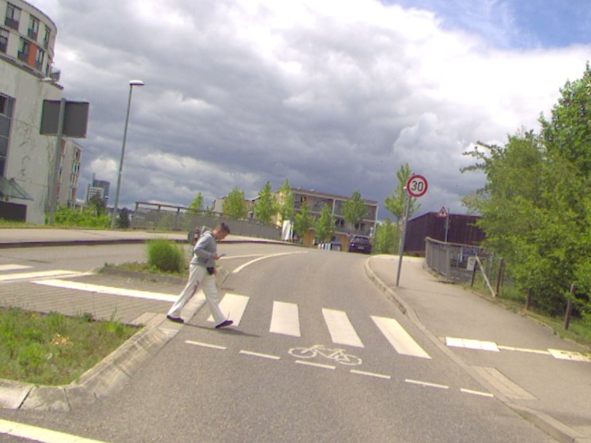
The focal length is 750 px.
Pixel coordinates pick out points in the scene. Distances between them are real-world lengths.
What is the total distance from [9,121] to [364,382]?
1774 inches

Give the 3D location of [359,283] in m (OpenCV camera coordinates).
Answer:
(1.88, 1.75, 21.65)

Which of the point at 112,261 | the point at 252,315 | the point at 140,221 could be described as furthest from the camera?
the point at 140,221

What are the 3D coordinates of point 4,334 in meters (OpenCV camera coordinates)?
(-2.96, 1.13, 8.03)

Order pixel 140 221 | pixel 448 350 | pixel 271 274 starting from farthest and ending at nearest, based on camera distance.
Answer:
1. pixel 140 221
2. pixel 271 274
3. pixel 448 350

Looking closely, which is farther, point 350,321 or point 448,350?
point 350,321

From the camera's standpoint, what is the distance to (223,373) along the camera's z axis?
8.11 m

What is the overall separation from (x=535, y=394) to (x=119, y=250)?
17.2 meters

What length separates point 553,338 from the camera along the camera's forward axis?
14.2 metres

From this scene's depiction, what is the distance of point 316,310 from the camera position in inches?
592

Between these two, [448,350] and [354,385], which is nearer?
[354,385]

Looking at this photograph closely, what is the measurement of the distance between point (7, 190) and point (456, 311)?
139ft

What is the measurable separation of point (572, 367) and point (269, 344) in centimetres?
484

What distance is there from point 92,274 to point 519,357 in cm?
907

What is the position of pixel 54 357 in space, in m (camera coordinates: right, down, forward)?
(-2.22, 1.23, 7.21)

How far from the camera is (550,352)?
12.7m

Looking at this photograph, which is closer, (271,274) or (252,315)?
(252,315)

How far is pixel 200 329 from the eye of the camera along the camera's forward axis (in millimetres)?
10808

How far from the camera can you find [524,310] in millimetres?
17724

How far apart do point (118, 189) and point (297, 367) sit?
24.7 m

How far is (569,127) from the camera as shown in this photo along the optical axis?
83.1 feet

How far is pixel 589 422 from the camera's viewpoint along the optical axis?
7.33 m

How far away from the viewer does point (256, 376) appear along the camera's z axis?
812 cm
